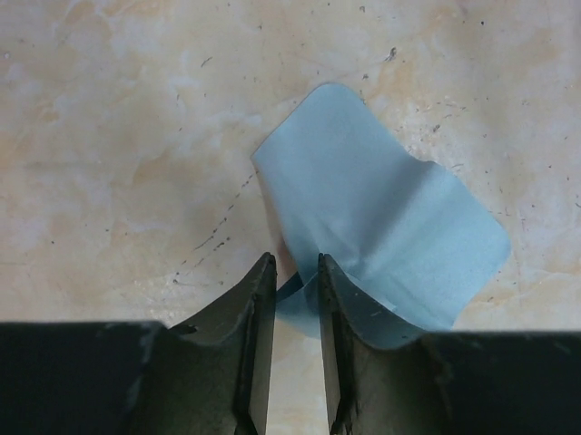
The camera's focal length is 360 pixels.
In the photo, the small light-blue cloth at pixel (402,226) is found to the right of the gripper.
